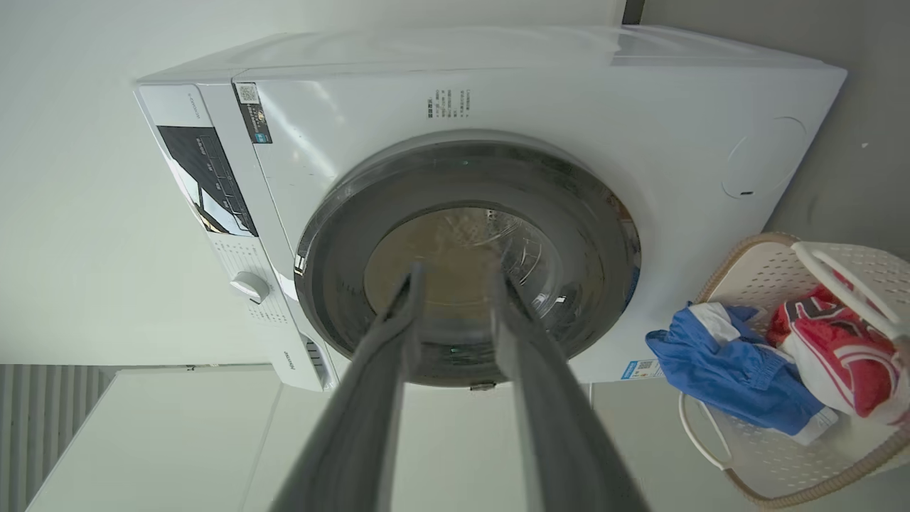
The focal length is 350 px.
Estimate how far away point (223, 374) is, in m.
1.69
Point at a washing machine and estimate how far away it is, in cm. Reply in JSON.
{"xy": [361, 157], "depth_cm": 41.6}
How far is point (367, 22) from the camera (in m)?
0.83
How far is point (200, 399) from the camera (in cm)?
156.7
